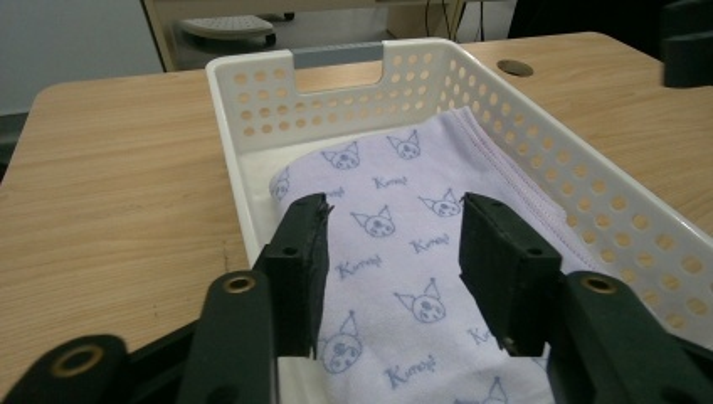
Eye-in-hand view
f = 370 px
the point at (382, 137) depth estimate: 11.3 inches
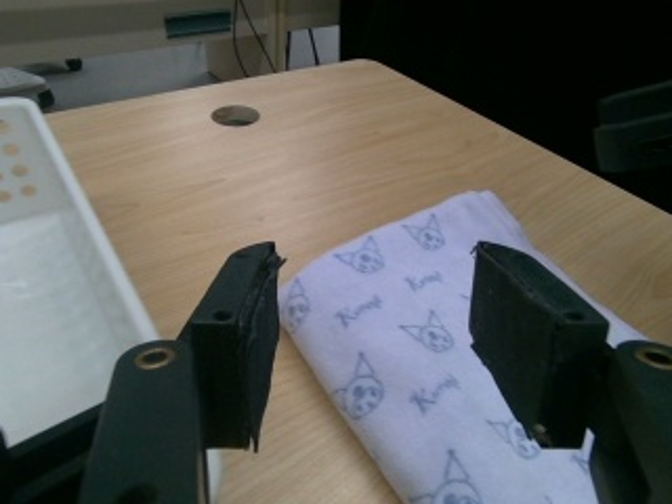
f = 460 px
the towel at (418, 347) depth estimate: 8.9 inches
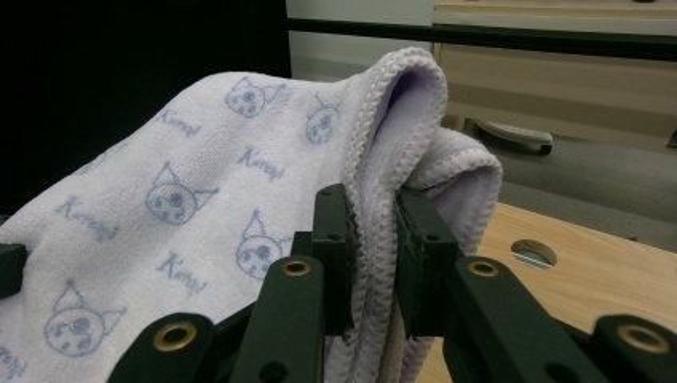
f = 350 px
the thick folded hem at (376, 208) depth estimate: 3.7 inches
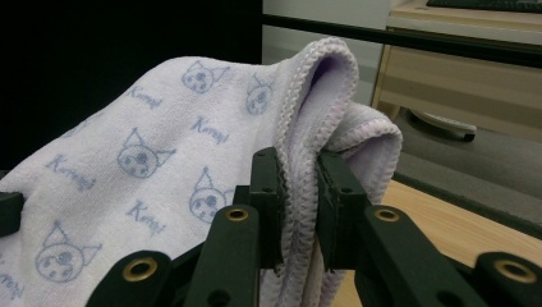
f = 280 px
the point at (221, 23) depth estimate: 45.5 inches
